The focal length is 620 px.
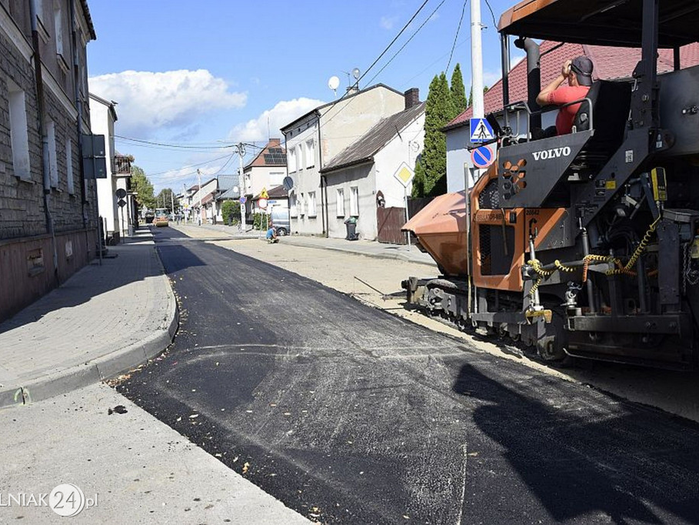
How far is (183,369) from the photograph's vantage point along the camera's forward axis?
6250mm

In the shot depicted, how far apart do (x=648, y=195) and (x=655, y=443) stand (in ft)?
5.87

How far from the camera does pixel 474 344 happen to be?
23.3 feet

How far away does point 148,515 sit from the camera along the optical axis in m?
3.27

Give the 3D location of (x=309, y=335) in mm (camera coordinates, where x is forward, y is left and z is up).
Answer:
(7850, 504, -917)

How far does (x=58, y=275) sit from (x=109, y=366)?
6.86 meters

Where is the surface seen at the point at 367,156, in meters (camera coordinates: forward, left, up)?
(27.94, -0.83, 4.76)

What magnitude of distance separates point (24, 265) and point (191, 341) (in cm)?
346

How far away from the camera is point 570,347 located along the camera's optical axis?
18.4 ft

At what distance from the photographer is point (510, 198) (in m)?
5.84

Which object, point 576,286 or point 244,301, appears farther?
point 244,301

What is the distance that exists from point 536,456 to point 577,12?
404 cm

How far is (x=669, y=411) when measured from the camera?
4.65 m

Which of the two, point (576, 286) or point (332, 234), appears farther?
point (332, 234)

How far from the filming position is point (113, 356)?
20.4 feet

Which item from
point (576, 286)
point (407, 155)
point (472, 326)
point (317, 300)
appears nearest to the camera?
point (576, 286)

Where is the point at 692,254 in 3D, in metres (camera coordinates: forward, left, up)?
(4.29, -2.39, 0.06)

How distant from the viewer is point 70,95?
1695 centimetres

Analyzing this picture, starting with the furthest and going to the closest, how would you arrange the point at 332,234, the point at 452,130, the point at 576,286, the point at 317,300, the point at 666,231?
the point at 332,234, the point at 452,130, the point at 317,300, the point at 576,286, the point at 666,231

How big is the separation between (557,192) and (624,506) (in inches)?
118

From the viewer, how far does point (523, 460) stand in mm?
3835

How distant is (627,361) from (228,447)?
3213mm

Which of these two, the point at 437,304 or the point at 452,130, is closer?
the point at 437,304
